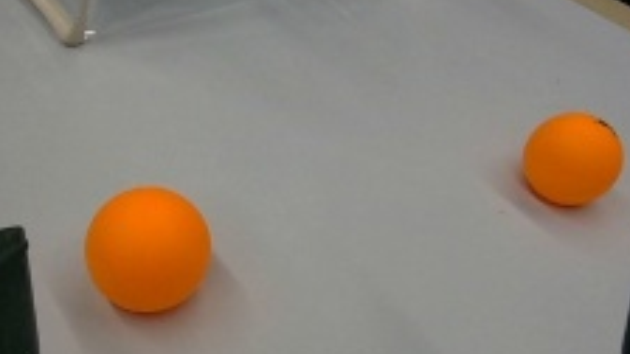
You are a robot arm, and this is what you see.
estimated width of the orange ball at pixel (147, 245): 0.038 metres
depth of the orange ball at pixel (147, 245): 0.181 metres
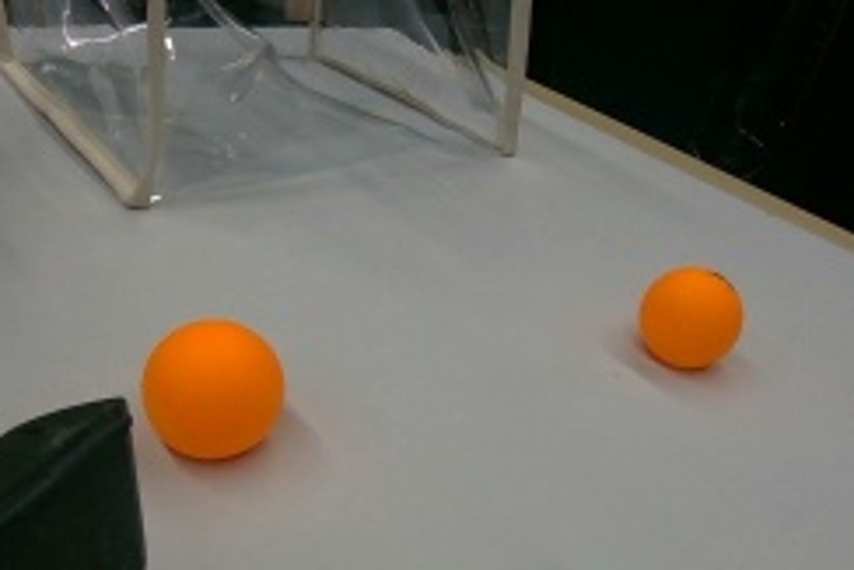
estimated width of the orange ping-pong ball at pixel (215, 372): 0.037 metres
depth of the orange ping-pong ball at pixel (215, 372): 0.206 metres
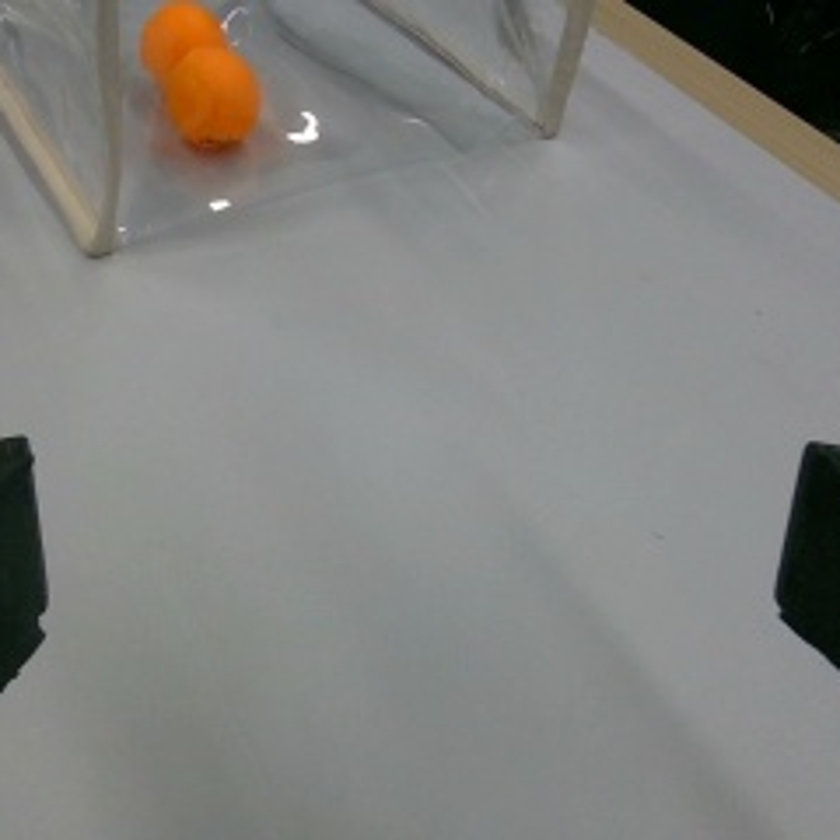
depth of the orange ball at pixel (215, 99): 0.311 metres
